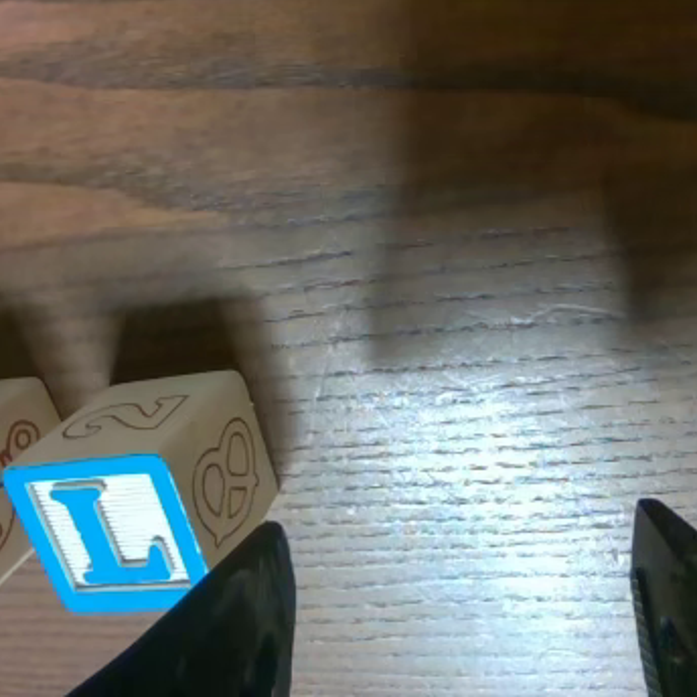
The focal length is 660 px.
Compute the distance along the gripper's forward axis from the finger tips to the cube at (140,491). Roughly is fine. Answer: 1 centimeter ahead.
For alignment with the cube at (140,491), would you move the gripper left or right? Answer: I'm going with left.
